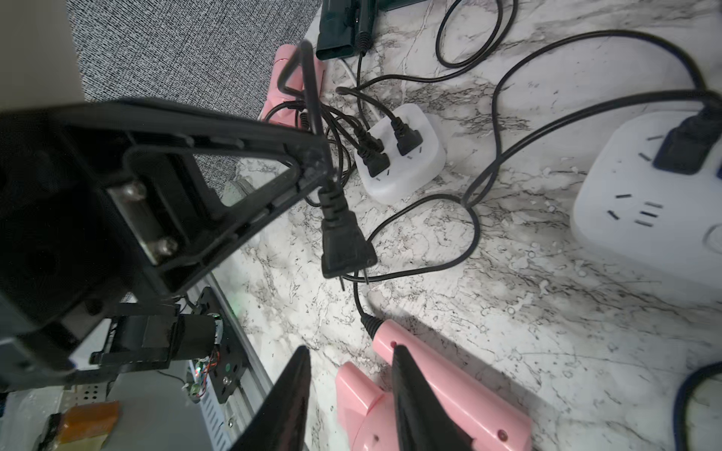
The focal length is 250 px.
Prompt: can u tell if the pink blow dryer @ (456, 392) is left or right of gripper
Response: right

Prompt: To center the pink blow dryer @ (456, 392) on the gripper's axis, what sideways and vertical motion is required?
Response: right 7.7 centimetres and down 10.4 centimetres

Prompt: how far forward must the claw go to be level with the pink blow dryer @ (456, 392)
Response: roughly 5.2 centimetres

